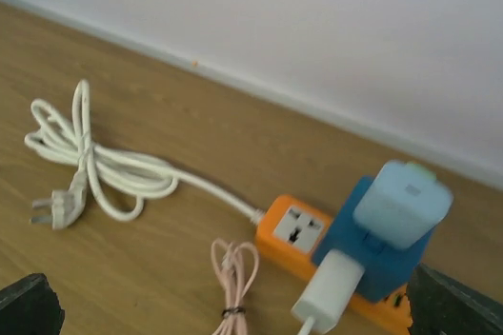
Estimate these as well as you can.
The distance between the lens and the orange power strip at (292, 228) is 12.3 in.
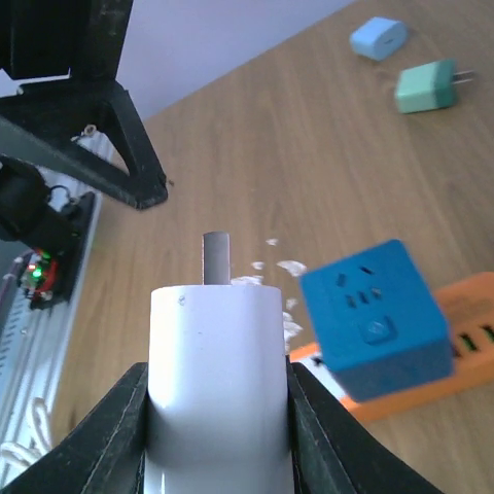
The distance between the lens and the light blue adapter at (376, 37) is 17.4 in.
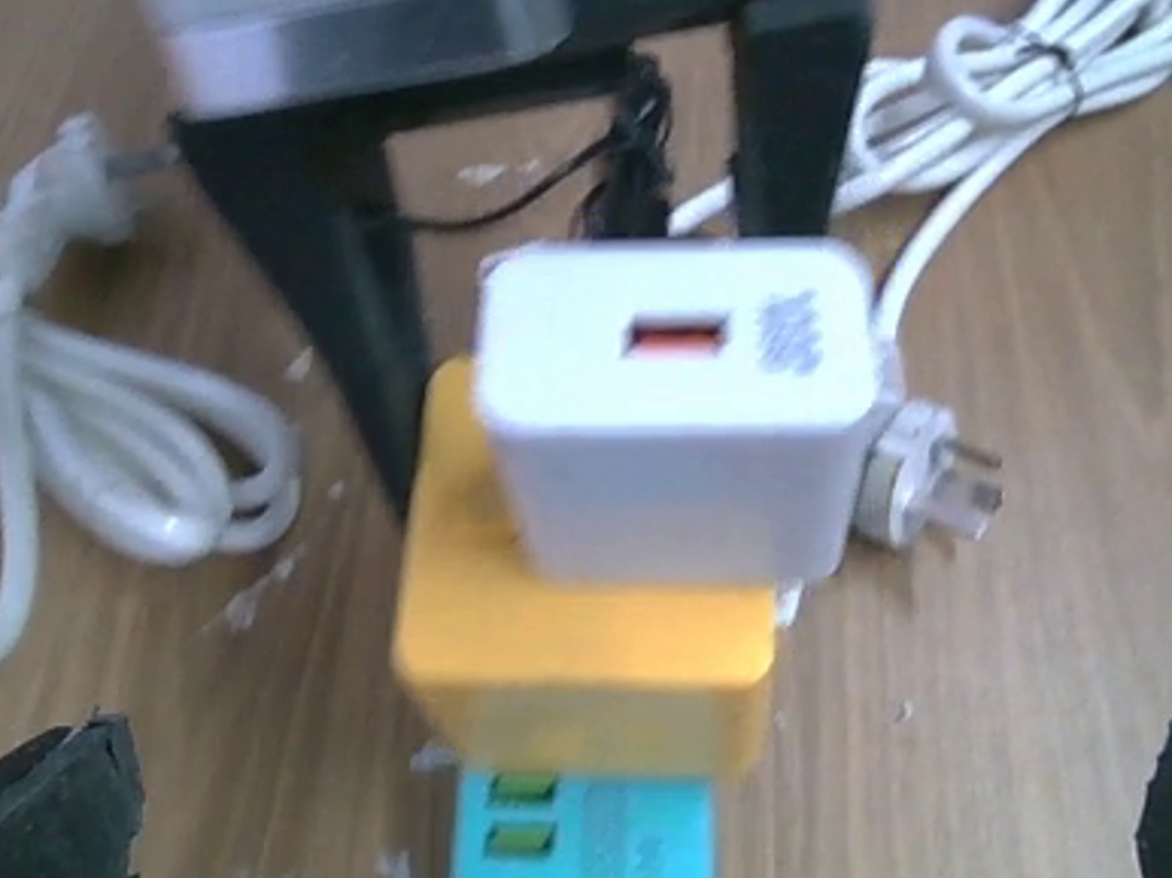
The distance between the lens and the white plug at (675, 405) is 5.7 in.
